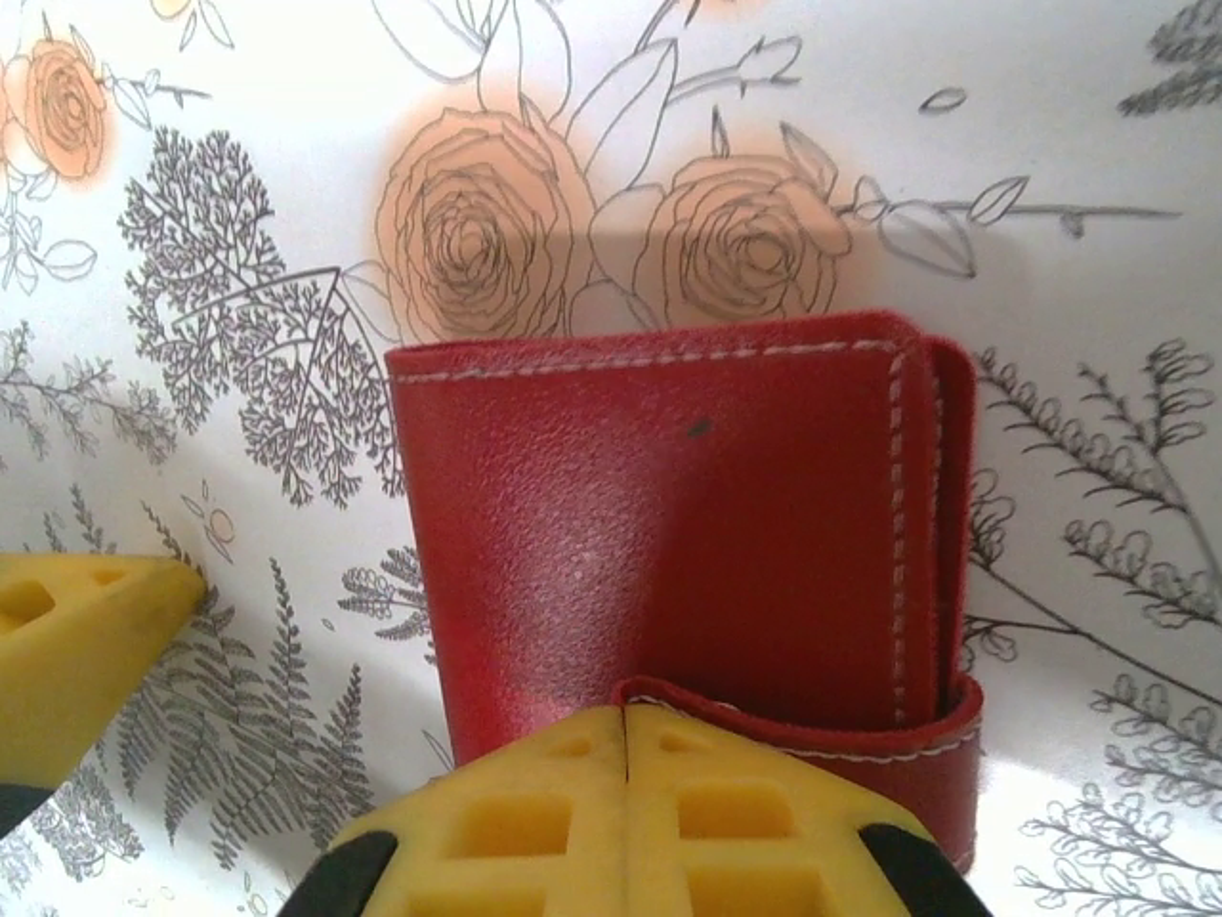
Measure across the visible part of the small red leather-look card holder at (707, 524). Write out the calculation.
Real size ≈ 7.3 cm
Edge pixels: (429, 602), (963, 589)
Apparent size = √((963 - 429)² + (602 - 589)²) = 534 px
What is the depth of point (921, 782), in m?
0.082
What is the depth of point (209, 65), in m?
0.129
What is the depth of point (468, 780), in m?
0.072
